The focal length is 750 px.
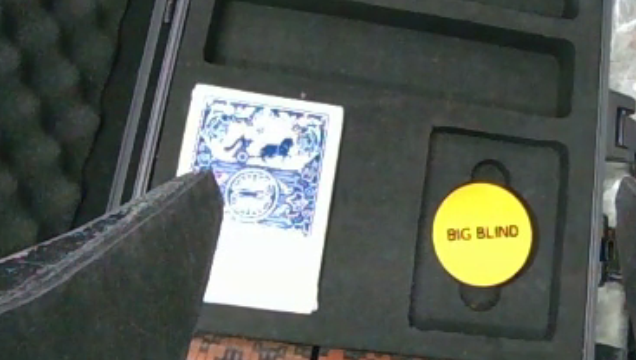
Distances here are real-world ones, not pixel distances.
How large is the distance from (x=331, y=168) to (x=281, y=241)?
37mm

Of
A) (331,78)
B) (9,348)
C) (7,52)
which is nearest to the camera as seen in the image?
(9,348)

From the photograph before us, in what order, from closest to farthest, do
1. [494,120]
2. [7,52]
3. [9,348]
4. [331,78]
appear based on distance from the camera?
[9,348] → [7,52] → [494,120] → [331,78]

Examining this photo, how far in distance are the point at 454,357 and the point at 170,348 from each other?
0.704 ft

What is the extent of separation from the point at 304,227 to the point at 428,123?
7.4cm

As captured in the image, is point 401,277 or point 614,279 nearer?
point 401,277

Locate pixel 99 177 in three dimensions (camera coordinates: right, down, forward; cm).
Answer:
(-9.0, -0.2, 33.7)

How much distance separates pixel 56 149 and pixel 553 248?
0.22 m

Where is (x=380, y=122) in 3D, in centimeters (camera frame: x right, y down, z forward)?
(2.9, -2.6, 34.1)

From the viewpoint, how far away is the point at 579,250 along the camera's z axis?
0.33 m

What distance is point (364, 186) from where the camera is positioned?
1.102ft

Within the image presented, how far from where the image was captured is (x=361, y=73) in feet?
1.21

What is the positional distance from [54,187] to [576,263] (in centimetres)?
22.7

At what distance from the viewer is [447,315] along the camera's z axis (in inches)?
13.38

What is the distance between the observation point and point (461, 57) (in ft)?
1.21

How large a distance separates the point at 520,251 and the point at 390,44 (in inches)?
4.72

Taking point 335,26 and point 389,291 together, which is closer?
point 389,291

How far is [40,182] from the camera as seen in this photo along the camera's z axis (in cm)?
32.8

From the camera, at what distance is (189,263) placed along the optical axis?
0.14 metres

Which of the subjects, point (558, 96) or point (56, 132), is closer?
point (56, 132)

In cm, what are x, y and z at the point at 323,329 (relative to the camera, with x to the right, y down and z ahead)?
(0.4, 6.2, 32.6)

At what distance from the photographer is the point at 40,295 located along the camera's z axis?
0.09 metres

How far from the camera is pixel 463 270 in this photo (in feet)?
1.13
